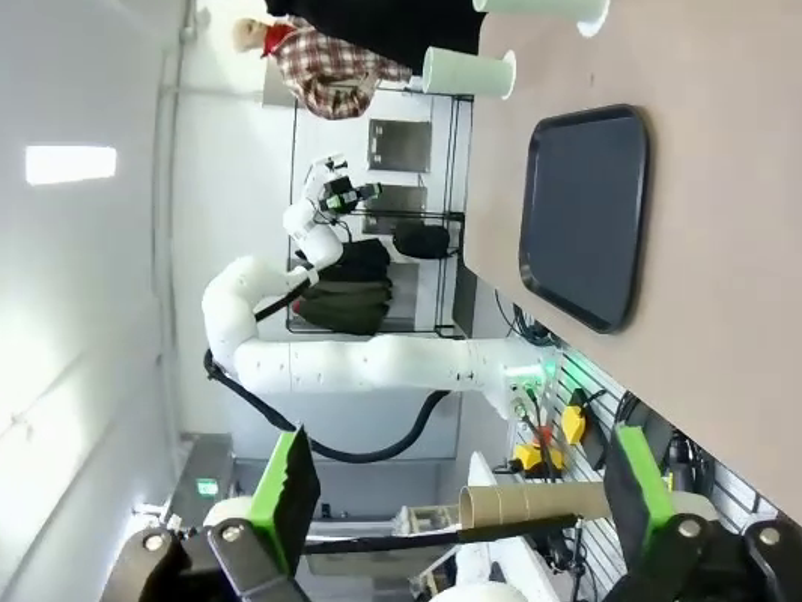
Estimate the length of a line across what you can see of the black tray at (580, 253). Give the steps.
Physical size ~ 26.6 cm
Opposite edges: (573, 317), (593, 110)
Size in pixels = sqrt((593 - 573)**2 + (317 - 110)**2) = 208 px
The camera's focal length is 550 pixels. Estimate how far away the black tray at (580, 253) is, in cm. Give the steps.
Distance from the camera = focal length * physical size / size in pixels = 550 * 26.6 / 208 = 70.3 cm
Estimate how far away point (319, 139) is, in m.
4.18
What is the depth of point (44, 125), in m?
2.07
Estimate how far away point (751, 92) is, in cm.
38.2
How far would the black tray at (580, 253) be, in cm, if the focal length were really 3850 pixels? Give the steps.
Distance from the camera = focal length * physical size / size in pixels = 3850 * 26.6 / 208 = 492.4 cm
